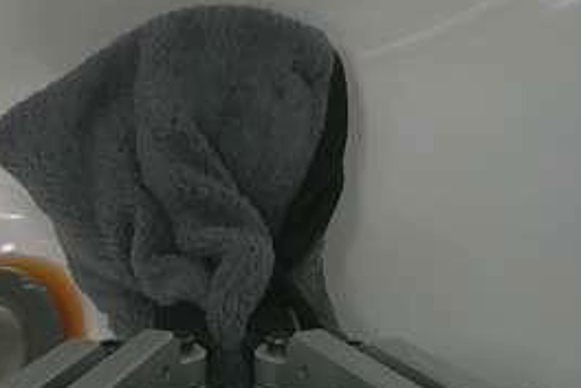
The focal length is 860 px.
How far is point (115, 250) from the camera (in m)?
0.207
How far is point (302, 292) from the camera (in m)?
0.198
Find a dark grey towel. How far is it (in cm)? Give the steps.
Position in the image: (166, 155)
Opposite edges: (96, 303), (200, 8)
Apparent size = √((200 - 96)² + (303 - 8)²) = 313 px
Real size ≈ 7.9 cm
Depth = focal length · real size / apparent size = 860 · 7.9 / 313 = 21.7 cm
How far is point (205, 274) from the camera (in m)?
0.195
